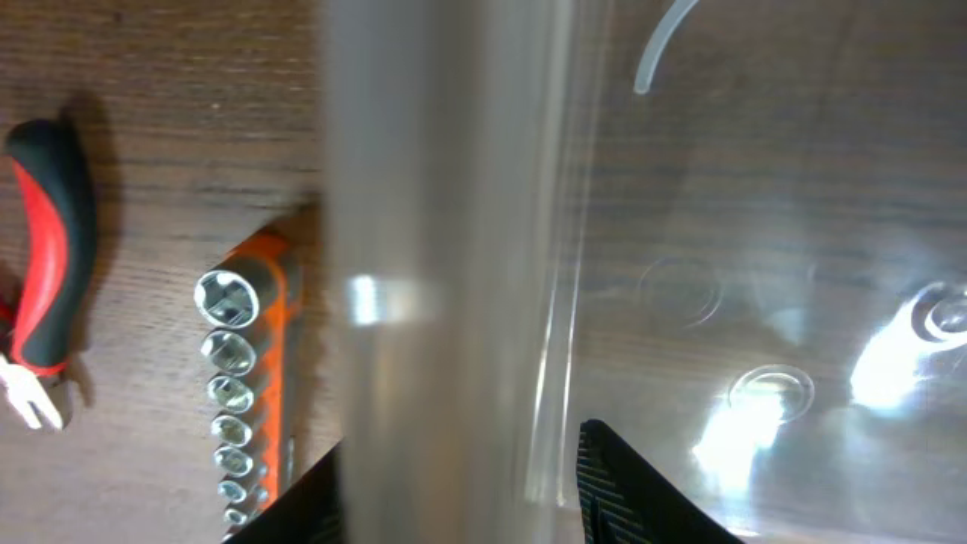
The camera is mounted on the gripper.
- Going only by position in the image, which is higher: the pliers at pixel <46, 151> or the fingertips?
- The pliers at pixel <46, 151> is higher in the image.
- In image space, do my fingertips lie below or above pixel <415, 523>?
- In the picture, the fingertips are above pixel <415, 523>.
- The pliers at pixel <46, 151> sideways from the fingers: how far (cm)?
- Just about 10.8 centimetres to the left.
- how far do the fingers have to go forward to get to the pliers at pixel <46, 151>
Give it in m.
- About 0.050 metres, forward only.
